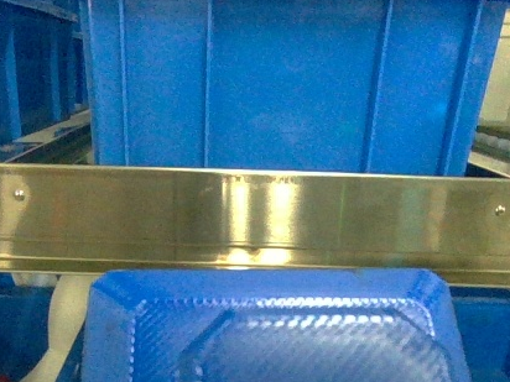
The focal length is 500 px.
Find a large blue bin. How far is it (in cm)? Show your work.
Position in the image: (264, 68)
Opposite edges: (88, 64), (486, 75)
Size in the image = sqrt((486 - 88)**2 + (75 - 64)**2) = 398 px
Actual size ~ 30.9 cm
Distance from the camera = focal length * actual size / size in the image = 500 * 30.9 / 398 = 38.8 cm
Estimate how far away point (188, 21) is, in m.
0.367
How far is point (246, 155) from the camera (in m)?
0.407
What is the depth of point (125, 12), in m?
0.364
